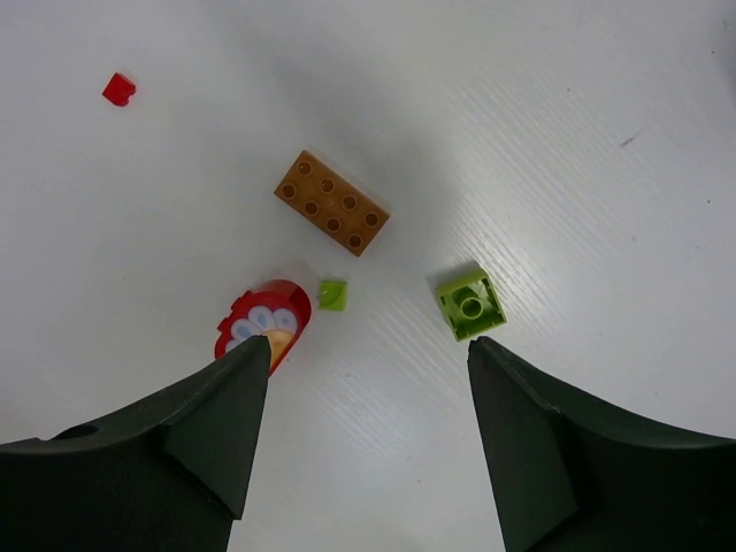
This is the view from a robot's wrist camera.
How far across, left or right, is the green brick at (468, 301) from the jaws?
2.3 inches to the right.

How far must the jaws travel forward to reach the level of the green brick at (468, 301)?
3.5 inches.

